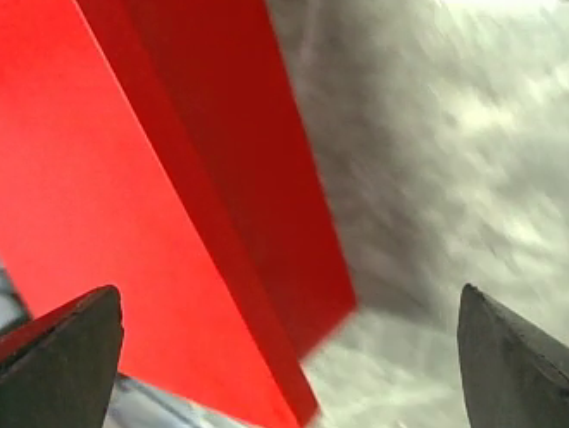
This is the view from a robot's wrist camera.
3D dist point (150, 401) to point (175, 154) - 45.1 cm
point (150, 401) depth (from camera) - 59.6 cm
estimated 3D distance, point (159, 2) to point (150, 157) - 4.7 cm
